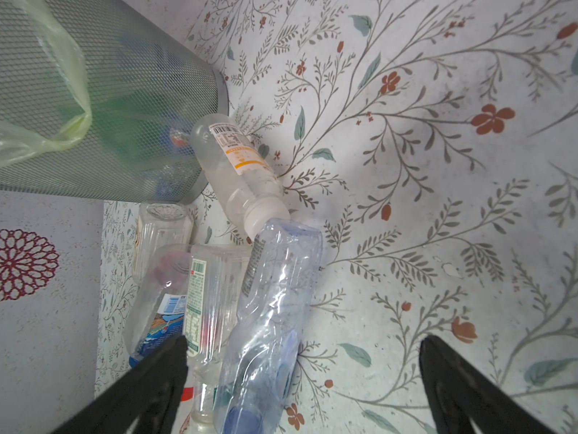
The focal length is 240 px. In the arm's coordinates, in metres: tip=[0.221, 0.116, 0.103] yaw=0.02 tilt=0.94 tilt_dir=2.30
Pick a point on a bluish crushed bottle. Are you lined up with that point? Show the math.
Bluish crushed bottle: at (279, 281)
Going straight down, the gripper lands at: (394, 311)
Gap right in the picture ≈ -0.062 m
Gap up in the picture ≈ 0.018 m
Picture right, in the arm's axes = (cos(yaw), sin(yaw)) = (cos(0.02), sin(0.02)) = (1.000, 0.020)
Picture up, in the arm's axes = (-sin(yaw), cos(yaw)) = (-0.020, 1.000)
Move = gap right * picture right + gap up * picture up = -0.062 * (1.000, 0.020) + 0.018 * (-0.020, 1.000) = (-0.062, 0.017) m
Target = tip + move = (0.221, 0.116) + (-0.062, 0.017) = (0.159, 0.133) m
Distance to move = sqrt((-0.062)^2 + 0.017^2) = 0.064 m
Lined up (within 0.02 m)? 0.064 >= 0.02, so no
